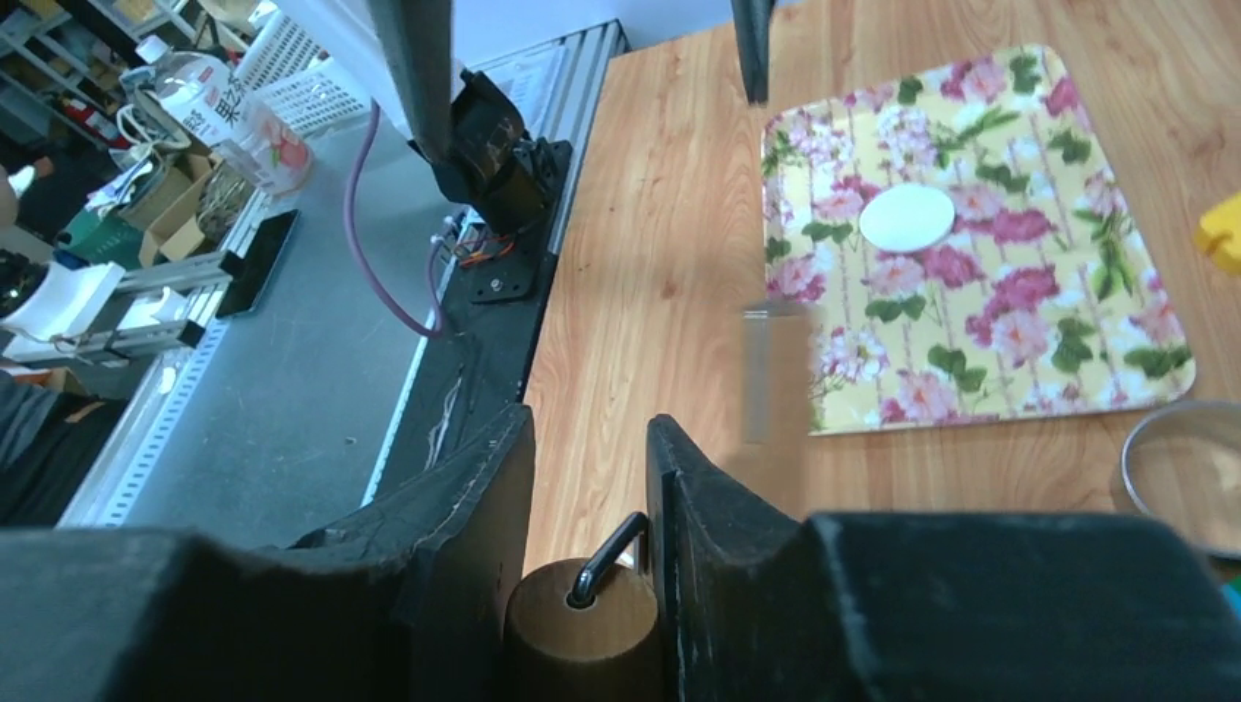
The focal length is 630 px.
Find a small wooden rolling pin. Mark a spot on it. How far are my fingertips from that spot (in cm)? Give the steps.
Where the fingertips would meet: at (588, 424), depth ≈ 14.9 cm
Small wooden rolling pin: at (583, 636), depth ≈ 9.8 cm
Forward = object depth - fingertip depth = 9.8 - 14.9 = -5.1 cm
Right of the fingertips ≈ 0.1 cm
Down from the fingertips ≈ 2.7 cm
Straight-line distance = √(forward² + right² + down²) = √((-5.1)² + 0.1² + 2.7²) = 5.8 cm
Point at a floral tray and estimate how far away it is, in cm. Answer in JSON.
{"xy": [1025, 337], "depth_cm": 36.6}
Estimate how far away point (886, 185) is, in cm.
46.2
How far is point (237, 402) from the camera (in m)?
0.676
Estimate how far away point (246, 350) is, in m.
0.723
